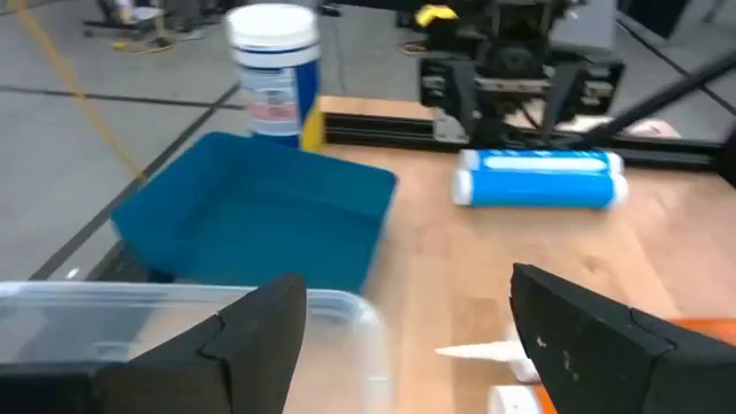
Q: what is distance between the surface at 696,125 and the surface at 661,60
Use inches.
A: Approximately 46.4 in.
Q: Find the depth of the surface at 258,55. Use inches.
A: Somewhere near 17.2 in.
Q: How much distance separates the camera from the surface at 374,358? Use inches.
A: That's 7.8 in.
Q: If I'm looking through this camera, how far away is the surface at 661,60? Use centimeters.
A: The surface at 661,60 sits about 326.0 cm away.
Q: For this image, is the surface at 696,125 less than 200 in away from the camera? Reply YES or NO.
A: YES.
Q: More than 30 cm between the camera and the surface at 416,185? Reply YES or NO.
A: YES.
